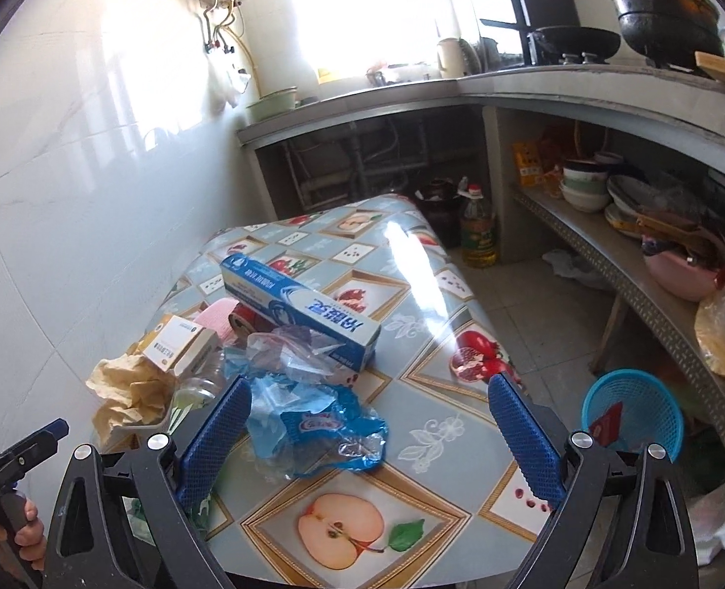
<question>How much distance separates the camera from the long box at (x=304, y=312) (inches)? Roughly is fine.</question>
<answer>12 in</answer>
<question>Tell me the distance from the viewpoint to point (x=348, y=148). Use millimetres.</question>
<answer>1471 mm</answer>
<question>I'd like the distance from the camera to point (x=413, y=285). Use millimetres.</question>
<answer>410 mm</answer>
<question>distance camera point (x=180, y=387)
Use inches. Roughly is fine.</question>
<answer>10 in</answer>
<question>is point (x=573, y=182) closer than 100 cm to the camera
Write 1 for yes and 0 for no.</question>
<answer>1</answer>
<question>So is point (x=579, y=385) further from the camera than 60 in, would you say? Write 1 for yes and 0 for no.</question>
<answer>0</answer>
